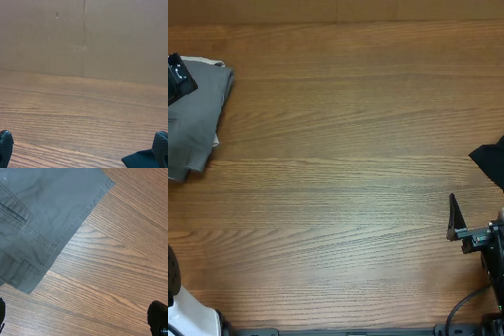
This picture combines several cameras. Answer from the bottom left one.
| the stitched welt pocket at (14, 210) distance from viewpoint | 0.229 metres |
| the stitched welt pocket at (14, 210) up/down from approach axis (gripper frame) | 0.029 metres up |
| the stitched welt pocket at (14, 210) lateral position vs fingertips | 0.096 metres to the left |
